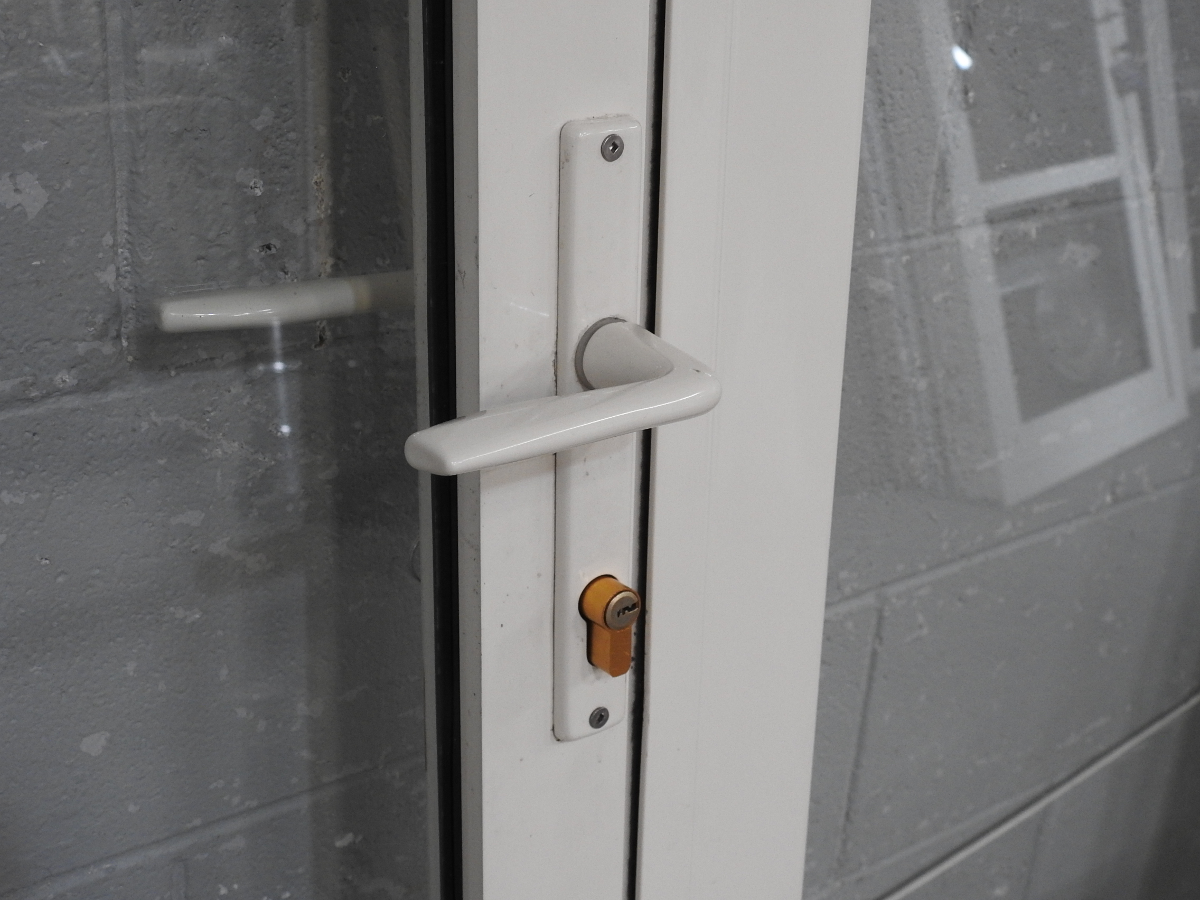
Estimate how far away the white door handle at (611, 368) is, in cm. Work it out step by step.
Edge pixels: (404, 451), (711, 371)
True span ≈ 10.0 cm
Span in the image = √((711 - 404)² + (451 - 371)²) = 317 px
Focal length ≈ 1630 px
Distance from the camera = focal length × true span / span in the image = 1630 × 10.0 / 317 = 51.4 cm
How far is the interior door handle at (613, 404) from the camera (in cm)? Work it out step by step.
Edge pixels: (404, 454), (713, 374)
True span ≈ 10.0 cm
Span in the image = √((713 - 404)² + (454 - 374)²) = 319 px
Distance from the camera = focal length × true span / span in the image = 1630 × 10.0 / 319 = 51.1 cm
